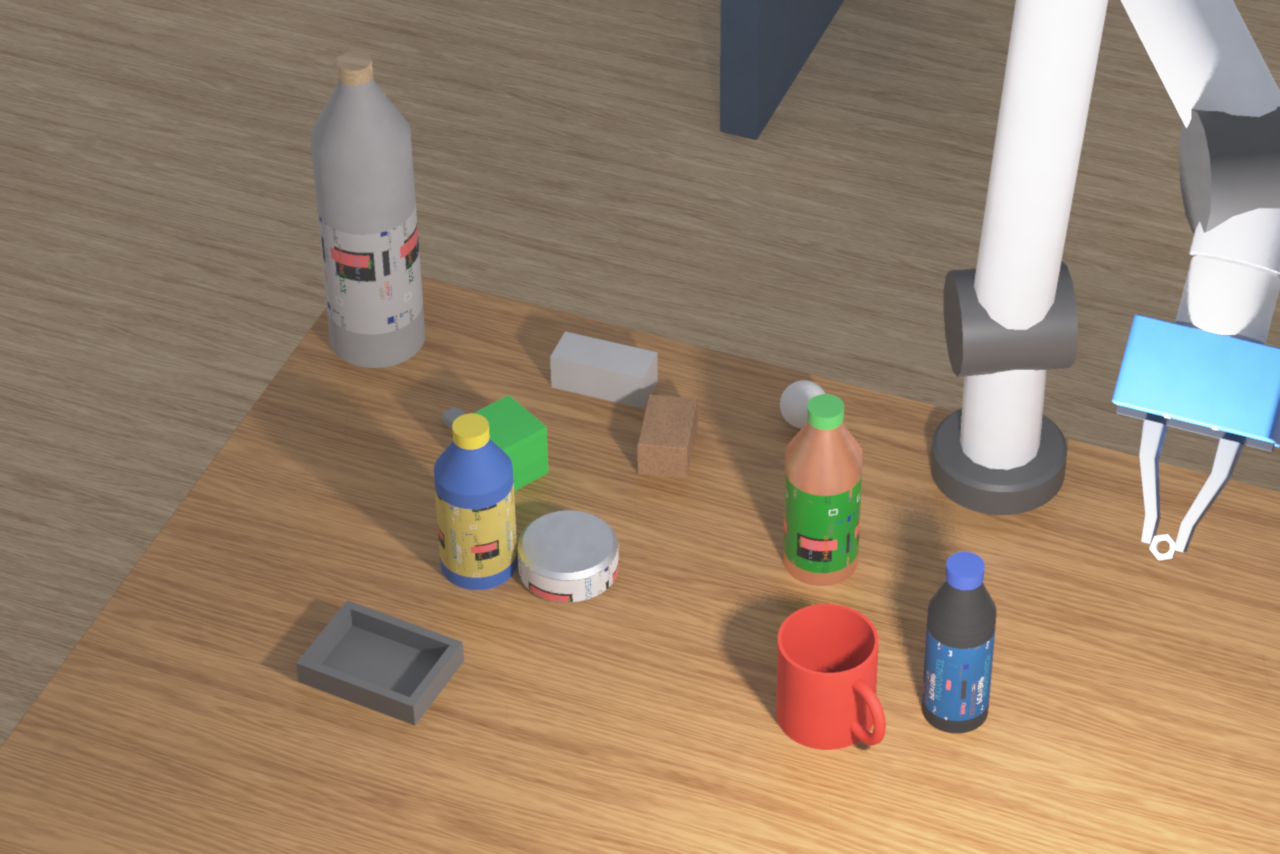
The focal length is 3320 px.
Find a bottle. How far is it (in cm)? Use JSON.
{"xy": [475, 508], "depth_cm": 275.0}
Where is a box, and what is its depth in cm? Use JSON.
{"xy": [667, 436], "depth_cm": 290.1}
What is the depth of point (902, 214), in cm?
429.4
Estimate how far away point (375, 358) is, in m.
3.023
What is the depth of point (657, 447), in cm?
289.3
